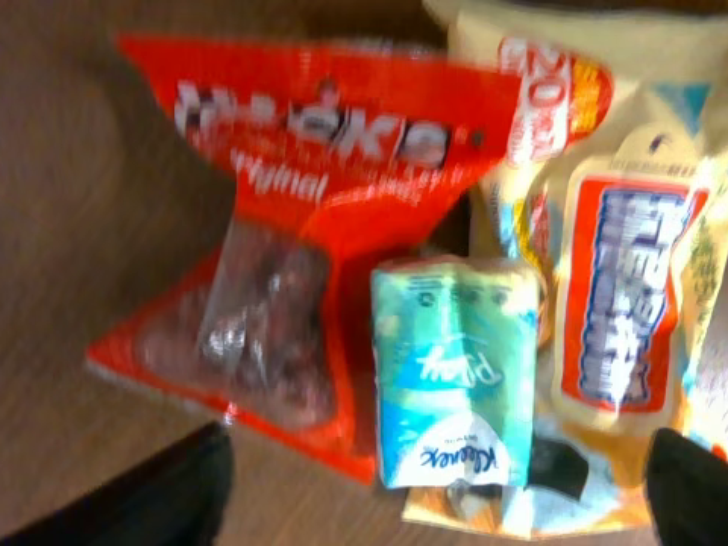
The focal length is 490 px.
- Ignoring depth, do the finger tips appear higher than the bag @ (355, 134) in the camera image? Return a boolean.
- False.
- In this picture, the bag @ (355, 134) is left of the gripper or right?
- Left.
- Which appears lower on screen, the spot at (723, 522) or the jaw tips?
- The spot at (723, 522).
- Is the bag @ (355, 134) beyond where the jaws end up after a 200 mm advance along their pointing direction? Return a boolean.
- False
